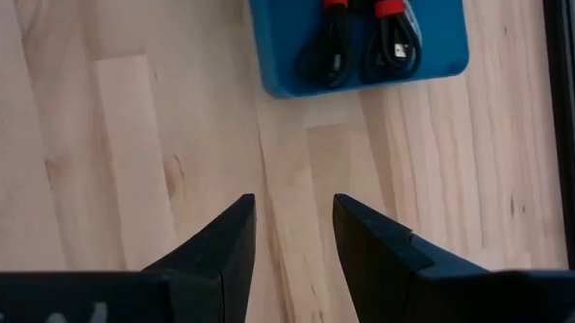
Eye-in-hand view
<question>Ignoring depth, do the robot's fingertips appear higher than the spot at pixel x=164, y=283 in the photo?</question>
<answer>Yes.</answer>
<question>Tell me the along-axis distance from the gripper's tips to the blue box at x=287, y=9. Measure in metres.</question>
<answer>Around 0.236 metres.</answer>
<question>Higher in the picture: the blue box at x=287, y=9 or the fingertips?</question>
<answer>The blue box at x=287, y=9.</answer>
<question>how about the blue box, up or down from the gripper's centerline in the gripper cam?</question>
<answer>Up.</answer>
